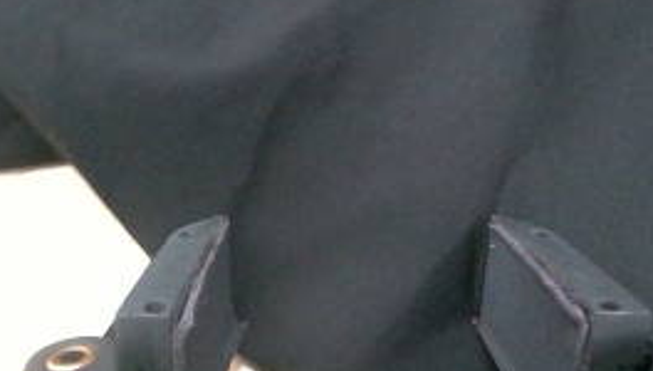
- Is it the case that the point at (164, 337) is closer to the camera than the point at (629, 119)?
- yep
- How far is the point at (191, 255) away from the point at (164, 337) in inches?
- approximately 0.8 in
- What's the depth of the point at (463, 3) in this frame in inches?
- approximately 5.9 in
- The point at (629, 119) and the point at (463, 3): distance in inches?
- approximately 2.1 in
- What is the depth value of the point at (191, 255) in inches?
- approximately 3.4 in
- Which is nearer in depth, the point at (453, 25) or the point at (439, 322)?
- the point at (439, 322)
